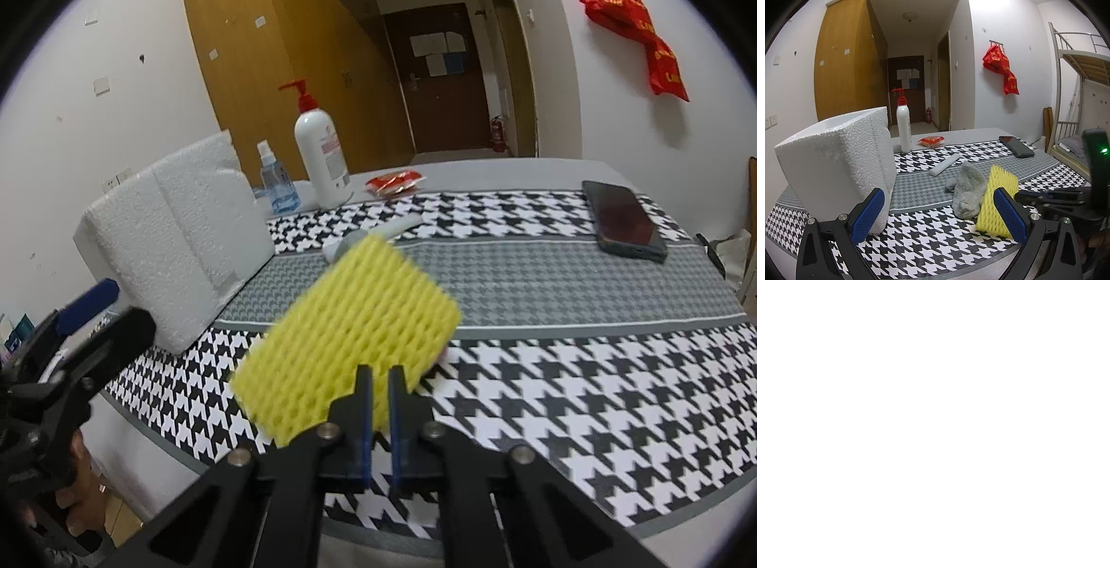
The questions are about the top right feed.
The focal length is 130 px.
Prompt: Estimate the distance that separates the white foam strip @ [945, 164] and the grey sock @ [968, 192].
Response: 0.12 m.

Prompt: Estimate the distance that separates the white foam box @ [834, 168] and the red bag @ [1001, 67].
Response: 1.56 m.

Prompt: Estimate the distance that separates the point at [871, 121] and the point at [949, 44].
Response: 2.27 m.

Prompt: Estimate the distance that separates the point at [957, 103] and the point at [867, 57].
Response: 1.51 m.

